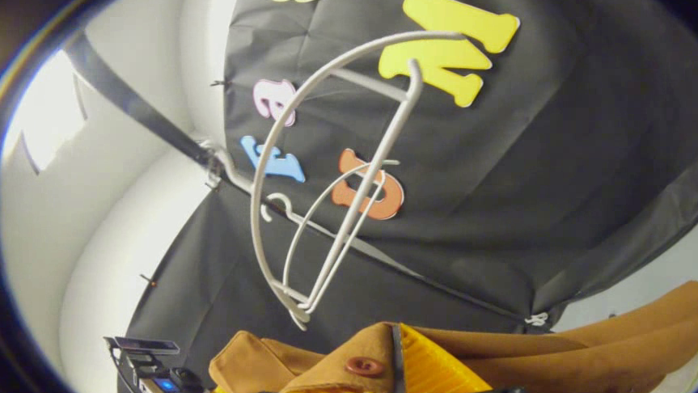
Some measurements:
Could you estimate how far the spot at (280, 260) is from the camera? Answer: 1165 millimeters.
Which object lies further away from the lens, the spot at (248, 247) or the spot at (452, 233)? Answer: The spot at (248, 247).
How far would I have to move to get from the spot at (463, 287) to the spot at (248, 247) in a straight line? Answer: 1073 millimeters.
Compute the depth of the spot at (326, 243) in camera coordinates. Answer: 1014 millimeters.
